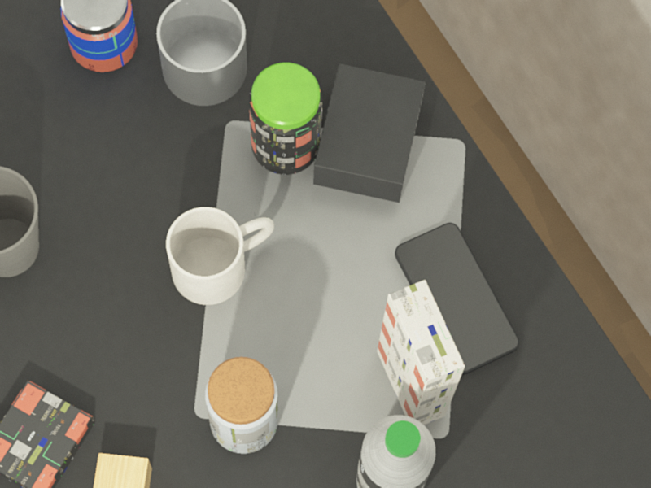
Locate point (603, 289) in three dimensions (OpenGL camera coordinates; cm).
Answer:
(39.7, -6.4, -237.1)

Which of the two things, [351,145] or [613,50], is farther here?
[613,50]

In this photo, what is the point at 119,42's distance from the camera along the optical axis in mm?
1667

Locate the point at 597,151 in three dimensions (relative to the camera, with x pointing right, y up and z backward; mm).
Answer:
(357, 121, -2177)

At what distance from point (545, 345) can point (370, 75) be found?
321mm

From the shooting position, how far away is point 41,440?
1563 mm

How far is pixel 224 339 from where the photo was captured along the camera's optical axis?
1.628m

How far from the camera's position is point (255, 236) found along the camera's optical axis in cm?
163.7

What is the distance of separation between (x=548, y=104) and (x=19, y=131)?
0.831m

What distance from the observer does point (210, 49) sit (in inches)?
67.99

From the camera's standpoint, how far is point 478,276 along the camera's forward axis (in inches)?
64.85

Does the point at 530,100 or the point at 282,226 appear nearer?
the point at 282,226

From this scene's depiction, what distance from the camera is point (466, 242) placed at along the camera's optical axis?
1660 millimetres

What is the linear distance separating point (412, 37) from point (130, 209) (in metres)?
0.927

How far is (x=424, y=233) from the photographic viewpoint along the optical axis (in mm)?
1670

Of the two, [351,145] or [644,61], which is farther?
[644,61]

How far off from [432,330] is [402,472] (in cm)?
12.7
